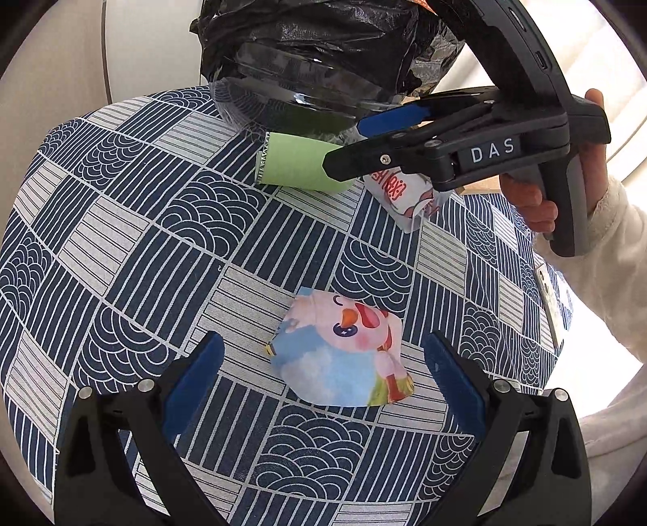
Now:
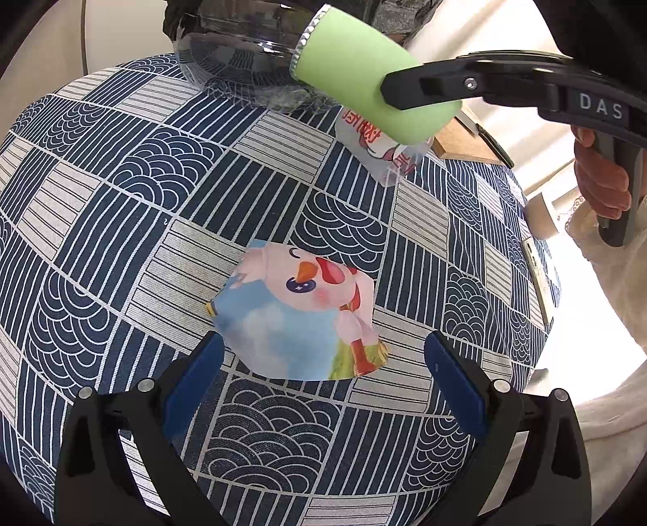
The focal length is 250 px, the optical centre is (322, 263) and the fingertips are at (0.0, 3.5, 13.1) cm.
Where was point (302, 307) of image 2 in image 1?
[347, 349]
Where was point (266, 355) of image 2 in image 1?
[317, 387]
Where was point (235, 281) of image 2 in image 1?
[289, 326]
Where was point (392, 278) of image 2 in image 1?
[417, 316]
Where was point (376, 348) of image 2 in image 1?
[405, 381]
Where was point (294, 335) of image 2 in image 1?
[338, 371]
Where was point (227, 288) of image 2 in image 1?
[282, 332]
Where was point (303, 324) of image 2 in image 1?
[348, 362]
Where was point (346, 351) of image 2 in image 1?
[382, 384]
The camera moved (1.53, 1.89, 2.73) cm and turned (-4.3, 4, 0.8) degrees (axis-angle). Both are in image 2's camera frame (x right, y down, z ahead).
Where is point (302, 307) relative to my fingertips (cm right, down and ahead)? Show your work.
Same point in image 1: (347, 349)
Lens distortion: small
With the camera's turn undone = (347, 349) rotated by (4.3, -4, -0.8) degrees = (330, 328)
Disparity in x = 330 - 302 = 28 px
Pixels from centre = 330 - 322 = 8 px
Depth = (focal length * move right - pixels from centre * move ahead) / disparity = (250 * 1.53 - 8 * 2.73) / 28 = (382.5 - 21.84) / 28 = 360.66 / 28 = 12.9 cm
Right of the camera = (x - centre x) * depth / focal length = (302 - 322) * 12.9 / 250 = -1.0 cm
Down from the camera = (y - centre y) * depth / focal length = (307 - 263) * 12.9 / 250 = 2.3 cm
Offset = (right, down, depth) - fingertips = (-1.0, 2.3, 12.9) - (0.0, 3.5, 13.1) = (-1.0, -1.2, -0.2) cm
Between the fingers? maybe
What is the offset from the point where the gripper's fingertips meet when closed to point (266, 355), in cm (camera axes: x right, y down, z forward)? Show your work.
Same point in image 1: (317, 387)
Lens distortion: too large to triangulate
Depth ≈ 11.1 cm
Right of the camera ≈ -2.7 cm
Down from the camera ≈ 4.4 cm
Offset = (right, down, depth) - fingertips = (-2.7, 4.4, 11.1) - (0.0, 3.5, 13.1) = (-2.7, 0.9, -2.0) cm
Between the fingers? maybe
